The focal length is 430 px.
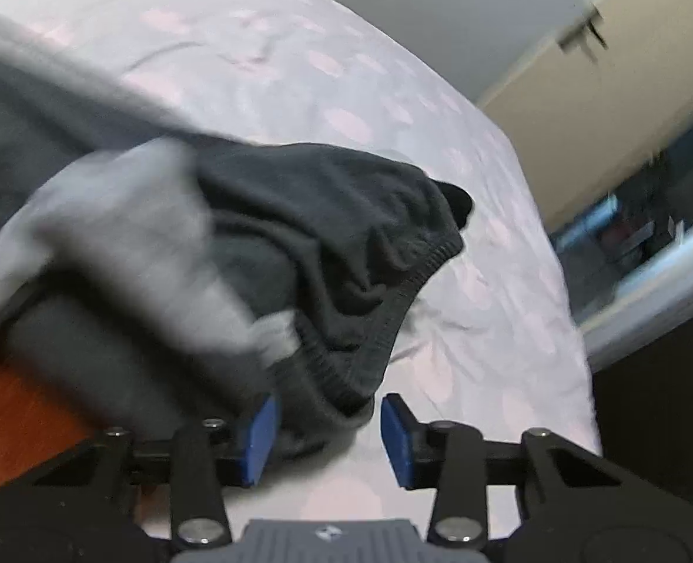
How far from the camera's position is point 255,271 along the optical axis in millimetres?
259

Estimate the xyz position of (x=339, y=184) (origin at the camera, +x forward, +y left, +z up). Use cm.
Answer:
(31.8, 0.5, 7.2)

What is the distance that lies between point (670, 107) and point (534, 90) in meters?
0.69

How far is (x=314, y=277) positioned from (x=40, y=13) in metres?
0.42

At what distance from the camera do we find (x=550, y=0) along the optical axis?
135.6 cm

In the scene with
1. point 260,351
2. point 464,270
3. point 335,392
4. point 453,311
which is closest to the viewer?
point 260,351

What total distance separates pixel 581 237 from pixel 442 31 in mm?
2311

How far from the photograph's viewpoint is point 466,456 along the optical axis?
80 millimetres

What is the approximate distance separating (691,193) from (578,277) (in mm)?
1291

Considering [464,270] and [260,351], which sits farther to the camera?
[464,270]

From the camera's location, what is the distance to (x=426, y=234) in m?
0.35

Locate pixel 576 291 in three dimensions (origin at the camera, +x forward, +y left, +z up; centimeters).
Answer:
(258.9, -150.6, -4.8)

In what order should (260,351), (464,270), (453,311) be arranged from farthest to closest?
(464,270) > (453,311) > (260,351)

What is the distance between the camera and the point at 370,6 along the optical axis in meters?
1.52

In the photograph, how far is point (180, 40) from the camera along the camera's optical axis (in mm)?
432

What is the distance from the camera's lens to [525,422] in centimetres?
44.8

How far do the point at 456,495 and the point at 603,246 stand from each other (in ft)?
12.28

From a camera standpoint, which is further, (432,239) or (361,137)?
(361,137)

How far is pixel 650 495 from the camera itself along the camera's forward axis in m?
0.06

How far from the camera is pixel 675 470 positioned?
3.302 feet

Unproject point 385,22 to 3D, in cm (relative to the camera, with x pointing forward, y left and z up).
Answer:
(155.6, -16.8, 105.5)

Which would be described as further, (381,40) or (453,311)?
(381,40)

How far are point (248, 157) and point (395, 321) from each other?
0.546ft
